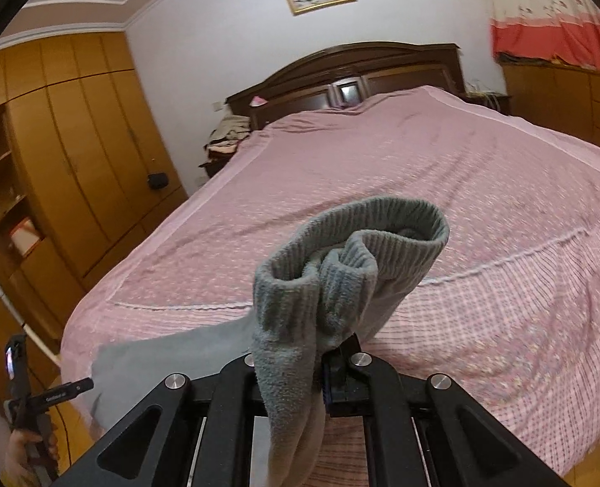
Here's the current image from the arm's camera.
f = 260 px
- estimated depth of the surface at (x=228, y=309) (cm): 34.4
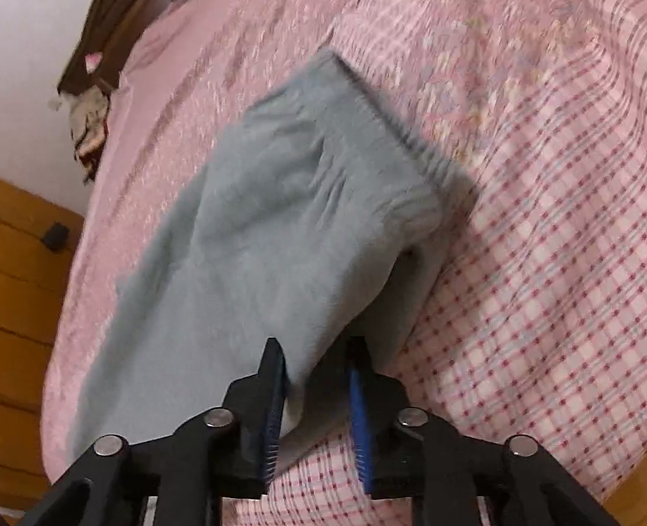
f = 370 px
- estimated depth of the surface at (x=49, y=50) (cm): 140.5
